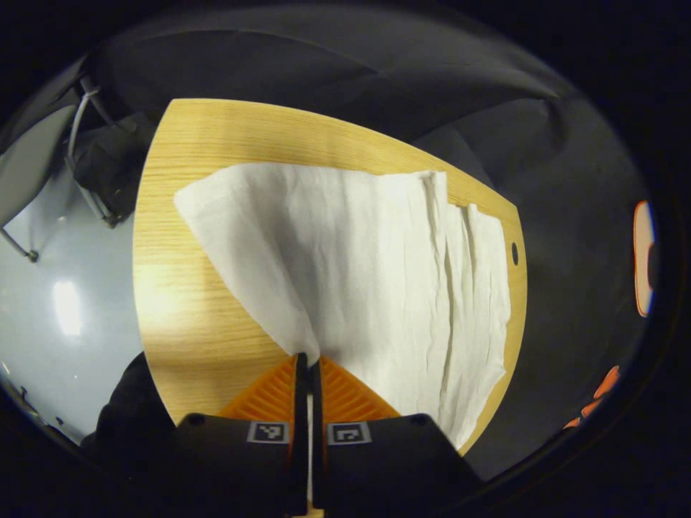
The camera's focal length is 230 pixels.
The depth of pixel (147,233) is 0.099 m.
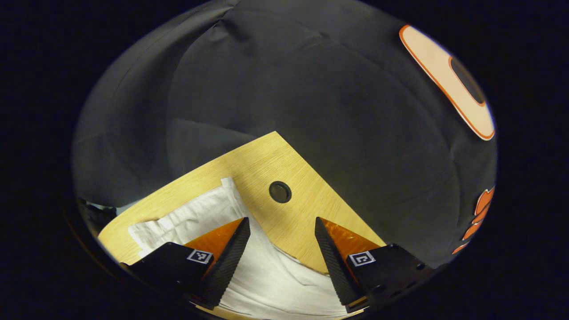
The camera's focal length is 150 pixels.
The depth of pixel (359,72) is 0.198 m.
